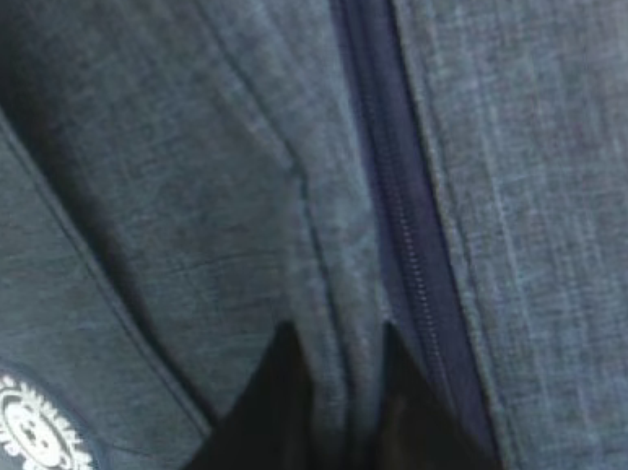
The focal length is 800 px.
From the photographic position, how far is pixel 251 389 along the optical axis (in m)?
0.101

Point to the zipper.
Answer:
[370,104]

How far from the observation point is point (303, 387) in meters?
0.100

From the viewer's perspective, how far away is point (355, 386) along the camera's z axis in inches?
3.98

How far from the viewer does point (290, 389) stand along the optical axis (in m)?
0.099
